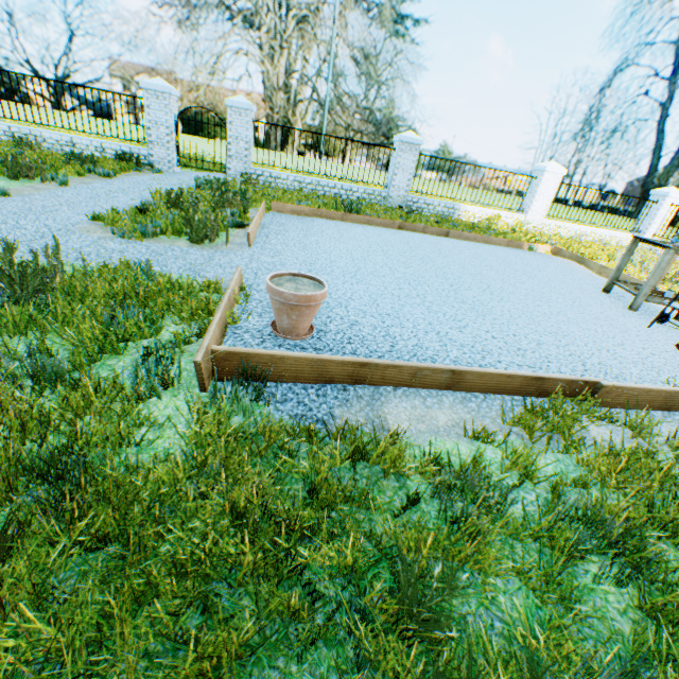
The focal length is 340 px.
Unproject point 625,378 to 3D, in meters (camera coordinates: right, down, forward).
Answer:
(2.81, 0.38, 3.34)

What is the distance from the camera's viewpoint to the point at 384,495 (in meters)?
1.85

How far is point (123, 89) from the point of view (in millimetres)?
49719

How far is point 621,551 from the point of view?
5.52 ft

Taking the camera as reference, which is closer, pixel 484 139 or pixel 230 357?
pixel 230 357

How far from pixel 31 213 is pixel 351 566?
6224 millimetres

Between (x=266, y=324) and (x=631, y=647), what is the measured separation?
2854 millimetres

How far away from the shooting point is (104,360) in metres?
2.45

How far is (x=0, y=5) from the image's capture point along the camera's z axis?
40469 millimetres

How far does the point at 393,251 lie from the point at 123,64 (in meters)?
64.7

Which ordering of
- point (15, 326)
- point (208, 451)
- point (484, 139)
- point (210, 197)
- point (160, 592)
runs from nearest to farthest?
point (160, 592), point (208, 451), point (15, 326), point (210, 197), point (484, 139)

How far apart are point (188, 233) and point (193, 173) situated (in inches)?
335

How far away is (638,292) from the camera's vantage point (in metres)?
5.16

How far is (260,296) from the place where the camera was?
3.62m

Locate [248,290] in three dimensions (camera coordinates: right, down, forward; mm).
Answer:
(-1005, -546, 3760)

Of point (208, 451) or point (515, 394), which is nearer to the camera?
point (208, 451)

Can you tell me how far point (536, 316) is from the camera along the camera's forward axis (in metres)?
4.27

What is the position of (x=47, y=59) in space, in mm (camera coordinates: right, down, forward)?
(-38527, -36849, 44750)

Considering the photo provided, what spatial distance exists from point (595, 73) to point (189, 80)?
195 feet

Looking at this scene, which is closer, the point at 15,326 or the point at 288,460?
the point at 288,460

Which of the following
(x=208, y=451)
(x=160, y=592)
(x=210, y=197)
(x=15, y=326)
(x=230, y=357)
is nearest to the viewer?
(x=160, y=592)

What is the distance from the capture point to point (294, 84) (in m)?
54.9

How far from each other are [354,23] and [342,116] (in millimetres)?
11690
